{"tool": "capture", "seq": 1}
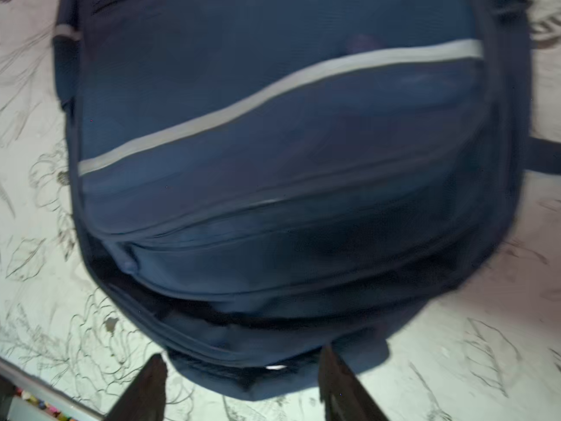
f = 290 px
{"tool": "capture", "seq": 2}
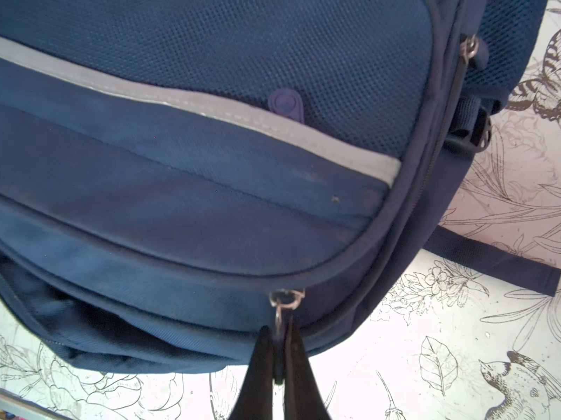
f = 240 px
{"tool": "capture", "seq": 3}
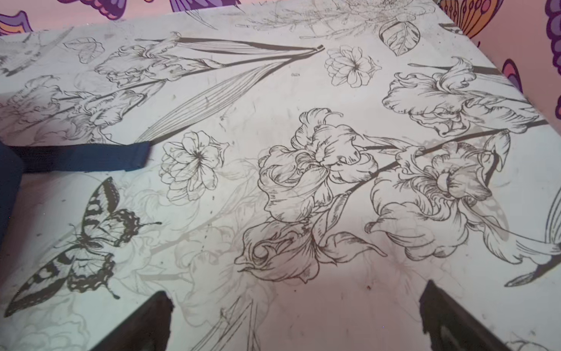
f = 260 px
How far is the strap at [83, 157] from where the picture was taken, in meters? 0.225
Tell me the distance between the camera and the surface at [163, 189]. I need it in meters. 0.202
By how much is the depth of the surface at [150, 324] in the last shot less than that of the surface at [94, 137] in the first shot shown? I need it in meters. 0.099
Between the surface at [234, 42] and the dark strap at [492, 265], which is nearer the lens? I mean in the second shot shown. surface at [234, 42]
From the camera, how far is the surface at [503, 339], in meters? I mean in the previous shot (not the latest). 0.214
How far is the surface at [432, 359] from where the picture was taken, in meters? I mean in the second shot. 0.215
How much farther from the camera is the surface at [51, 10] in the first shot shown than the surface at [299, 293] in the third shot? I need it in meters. 0.160
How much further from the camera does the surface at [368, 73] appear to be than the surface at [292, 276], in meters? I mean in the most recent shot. 0.089
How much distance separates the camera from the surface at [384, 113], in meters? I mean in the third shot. 0.220
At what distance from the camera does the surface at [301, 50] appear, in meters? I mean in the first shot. 0.163
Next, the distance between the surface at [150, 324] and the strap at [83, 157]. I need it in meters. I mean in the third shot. 0.193
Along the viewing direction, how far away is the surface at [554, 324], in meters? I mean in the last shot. 0.134
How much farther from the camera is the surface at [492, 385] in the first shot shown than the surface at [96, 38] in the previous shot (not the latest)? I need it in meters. 0.137
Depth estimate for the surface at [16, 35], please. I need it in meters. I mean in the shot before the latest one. 0.099
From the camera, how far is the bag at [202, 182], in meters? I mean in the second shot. 0.080
